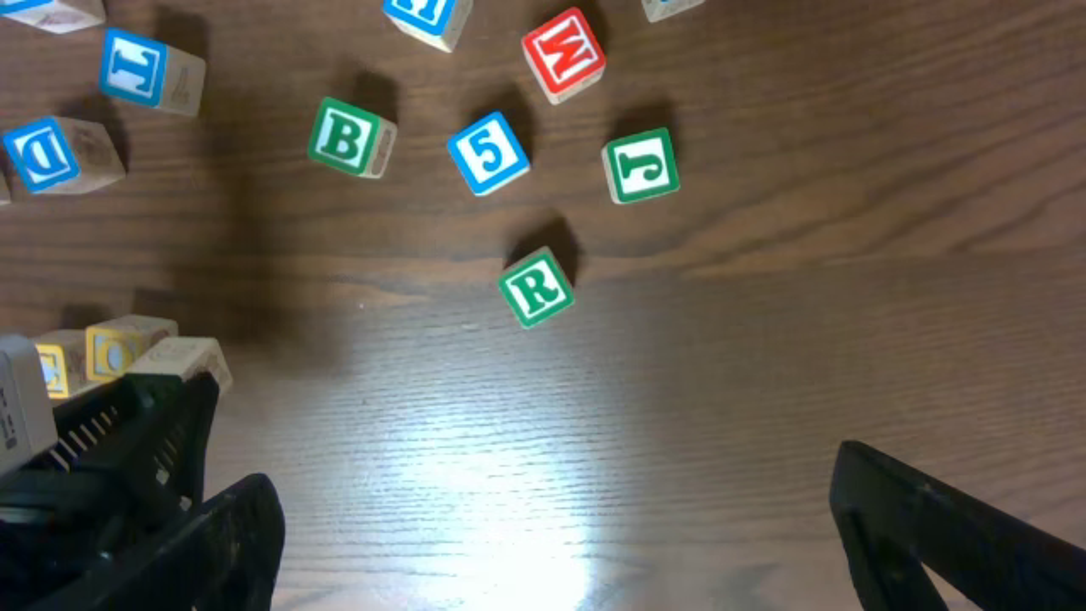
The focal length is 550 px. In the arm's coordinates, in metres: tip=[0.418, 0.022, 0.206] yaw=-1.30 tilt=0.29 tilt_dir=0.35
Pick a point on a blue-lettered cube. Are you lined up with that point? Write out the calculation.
Blue-lettered cube: pixel (484, 146)
Spot straight below the gripper: (548, 321)
Error right in the picture ~ -0.031 m
Error up in the picture ~ 0.085 m
Picture right, in the arm's axes = (cos(yaw), sin(yaw)) = (cos(-1.30), sin(-1.30)) = (0.267, -0.964)
Picture up, in the arm's axes = (-sin(yaw), cos(yaw)) = (0.964, 0.267)
Move = error right * picture right + error up * picture up = -0.031 * (0.267, -0.964) + 0.085 * (0.964, 0.267) = (0.074, 0.053) m
Goal = tip + move = (0.418, 0.022) + (0.074, 0.053) = (0.492, 0.075) m
Length of the move = sqrt(0.074**2 + 0.053**2) = 0.091 m
Lined up (within 0.02 m)? 0.091 >= 0.02, so no
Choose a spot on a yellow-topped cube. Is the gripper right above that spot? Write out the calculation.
Yellow-topped cube: pixel (123, 338)
Spot straight below the gripper: (548, 321)
Error right in the picture ~ -0.224 m
Error up in the picture ~ -0.011 m
Picture right, in the arm's axes = (cos(yaw), sin(yaw)) = (cos(-1.30), sin(-1.30)) = (0.267, -0.964)
Picture up, in the arm's axes = (-sin(yaw), cos(yaw)) = (0.964, 0.267)
Move = error right * picture right + error up * picture up = -0.224 * (0.267, -0.964) + (-0.011) * (0.964, 0.267) = (-0.070, 0.213) m
Goal = tip + move = (0.418, 0.022) + (-0.070, 0.213) = (0.348, 0.235) m
Length of the move = sqrt((-0.070)**2 + 0.213**2) = 0.224 m
Lined up (within 0.02 m)? 0.224 >= 0.02, so no
